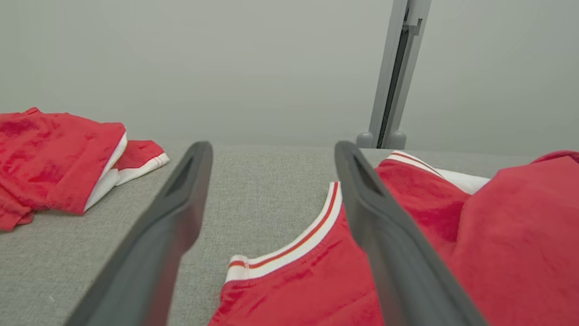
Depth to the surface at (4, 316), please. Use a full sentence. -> From the lens, the surface at (4, 316) is about 20.3 centimeters away.
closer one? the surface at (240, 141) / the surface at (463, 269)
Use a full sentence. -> Of the surface at (240, 141) and the surface at (463, 269), the one in front from the camera's view is the surface at (463, 269).
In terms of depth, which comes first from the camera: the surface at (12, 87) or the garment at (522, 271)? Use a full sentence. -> Depth-wise, of the surface at (12, 87) and the garment at (522, 271), the nearer is the garment at (522, 271).
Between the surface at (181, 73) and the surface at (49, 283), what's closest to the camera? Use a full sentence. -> The nearer to the camera, of the surface at (181, 73) and the surface at (49, 283), is the surface at (49, 283).
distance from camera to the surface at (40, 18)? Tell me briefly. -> The surface at (40, 18) is at a depth of 60.3 centimeters.
